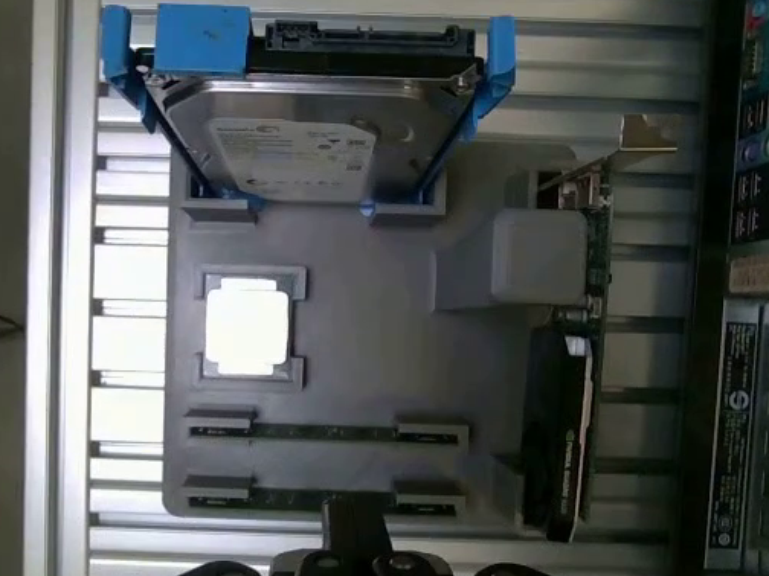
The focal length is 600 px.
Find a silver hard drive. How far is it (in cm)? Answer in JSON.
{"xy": [322, 134], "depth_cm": 21.1}
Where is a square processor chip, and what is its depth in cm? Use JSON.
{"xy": [249, 328], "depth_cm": 30.8}
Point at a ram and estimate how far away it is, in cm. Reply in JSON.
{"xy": [302, 500], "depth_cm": 32.3}
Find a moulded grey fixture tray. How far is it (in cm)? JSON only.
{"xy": [354, 351], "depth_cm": 32.1}
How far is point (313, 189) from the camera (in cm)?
28.6
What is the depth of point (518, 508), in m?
0.28
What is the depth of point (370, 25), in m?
0.33
